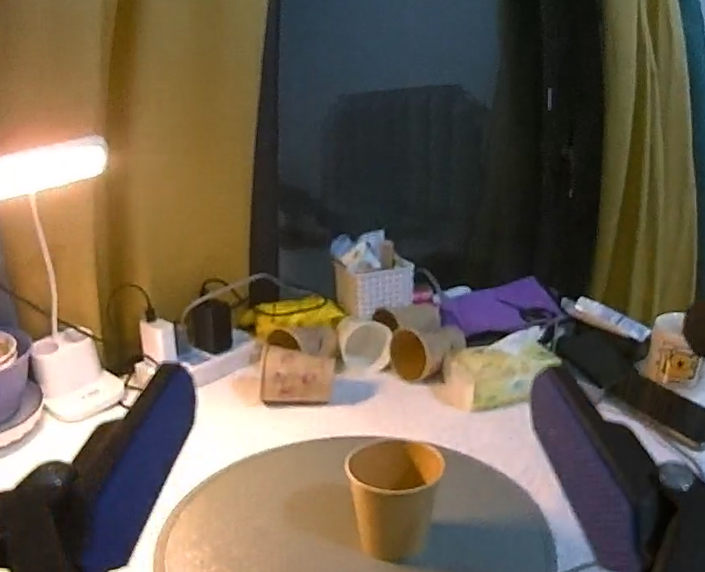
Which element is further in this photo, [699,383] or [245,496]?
[699,383]

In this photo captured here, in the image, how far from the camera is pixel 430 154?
3.508ft

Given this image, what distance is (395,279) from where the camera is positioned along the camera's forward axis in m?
0.749

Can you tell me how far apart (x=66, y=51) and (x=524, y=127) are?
1.111 meters

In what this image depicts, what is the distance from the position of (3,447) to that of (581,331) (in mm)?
762

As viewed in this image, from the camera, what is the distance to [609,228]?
1.157m

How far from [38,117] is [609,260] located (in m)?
1.242

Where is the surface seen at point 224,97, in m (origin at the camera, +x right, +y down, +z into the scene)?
(-0.165, -0.239, 0.602)

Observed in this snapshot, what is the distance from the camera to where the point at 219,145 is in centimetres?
62.6

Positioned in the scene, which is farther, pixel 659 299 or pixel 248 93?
pixel 659 299

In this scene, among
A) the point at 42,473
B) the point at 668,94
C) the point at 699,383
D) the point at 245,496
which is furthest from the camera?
the point at 668,94

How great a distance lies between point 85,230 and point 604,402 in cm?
64.9

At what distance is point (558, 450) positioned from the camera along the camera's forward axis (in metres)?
0.100

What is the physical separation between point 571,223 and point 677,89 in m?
0.466

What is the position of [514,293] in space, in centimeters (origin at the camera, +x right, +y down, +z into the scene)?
(27.5, 1.5, 83.1)

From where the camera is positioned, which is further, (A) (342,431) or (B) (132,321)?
(B) (132,321)

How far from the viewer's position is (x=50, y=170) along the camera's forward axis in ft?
1.300

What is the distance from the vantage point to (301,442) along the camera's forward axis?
0.509m

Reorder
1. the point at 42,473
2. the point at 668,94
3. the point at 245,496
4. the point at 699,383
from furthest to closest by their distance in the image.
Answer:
the point at 668,94 → the point at 699,383 → the point at 245,496 → the point at 42,473

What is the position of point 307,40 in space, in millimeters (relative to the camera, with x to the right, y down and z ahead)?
(-75, -403, 766)

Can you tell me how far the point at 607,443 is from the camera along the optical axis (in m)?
0.084

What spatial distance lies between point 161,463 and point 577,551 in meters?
0.367

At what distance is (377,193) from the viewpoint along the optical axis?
97.2 centimetres
